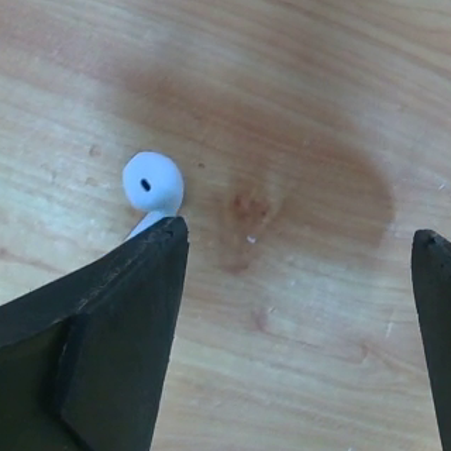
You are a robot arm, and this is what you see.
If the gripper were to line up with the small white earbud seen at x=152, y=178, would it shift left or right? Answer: Left.
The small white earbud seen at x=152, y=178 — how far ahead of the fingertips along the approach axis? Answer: 14 mm.
